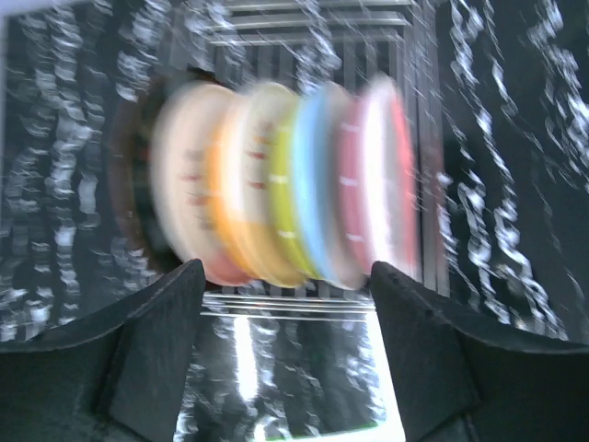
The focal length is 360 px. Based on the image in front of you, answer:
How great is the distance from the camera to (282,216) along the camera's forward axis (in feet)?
1.007

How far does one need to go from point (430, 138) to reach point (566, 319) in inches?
10.98

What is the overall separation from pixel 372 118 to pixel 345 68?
0.886ft

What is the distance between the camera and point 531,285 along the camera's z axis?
17.23 inches

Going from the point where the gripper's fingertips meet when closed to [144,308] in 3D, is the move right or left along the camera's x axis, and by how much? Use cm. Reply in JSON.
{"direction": "left", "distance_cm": 3.7}

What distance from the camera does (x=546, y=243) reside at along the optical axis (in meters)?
0.446

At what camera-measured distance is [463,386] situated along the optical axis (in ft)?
0.241

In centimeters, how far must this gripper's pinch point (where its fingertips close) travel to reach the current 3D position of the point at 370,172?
16.1

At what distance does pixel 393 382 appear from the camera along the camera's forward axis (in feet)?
0.402

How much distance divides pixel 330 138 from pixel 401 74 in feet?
0.848

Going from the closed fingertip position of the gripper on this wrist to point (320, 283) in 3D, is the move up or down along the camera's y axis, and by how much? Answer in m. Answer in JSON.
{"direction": "down", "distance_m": 0.056}

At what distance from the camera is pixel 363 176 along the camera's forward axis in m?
0.284

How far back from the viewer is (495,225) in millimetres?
456

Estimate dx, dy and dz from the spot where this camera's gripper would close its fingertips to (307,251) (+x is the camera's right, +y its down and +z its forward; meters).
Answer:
(0.012, 0.004, 0.155)

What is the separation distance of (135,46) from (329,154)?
43.3cm

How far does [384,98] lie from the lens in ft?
1.076

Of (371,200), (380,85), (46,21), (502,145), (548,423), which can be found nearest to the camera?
(548,423)

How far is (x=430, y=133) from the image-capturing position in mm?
489

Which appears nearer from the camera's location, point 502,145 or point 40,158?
point 502,145

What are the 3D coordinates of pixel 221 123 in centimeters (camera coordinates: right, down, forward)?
(-6.9, -9.3, 33.1)

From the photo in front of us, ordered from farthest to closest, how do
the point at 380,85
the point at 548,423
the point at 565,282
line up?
the point at 565,282 → the point at 380,85 → the point at 548,423

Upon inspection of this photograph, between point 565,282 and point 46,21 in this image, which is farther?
point 46,21

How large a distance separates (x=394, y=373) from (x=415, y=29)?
1.787ft

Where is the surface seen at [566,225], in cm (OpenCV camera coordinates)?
(34.2, 0.1, 44.8)

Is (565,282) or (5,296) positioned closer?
(565,282)

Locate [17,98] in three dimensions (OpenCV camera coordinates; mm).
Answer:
(-444, -200, 565)
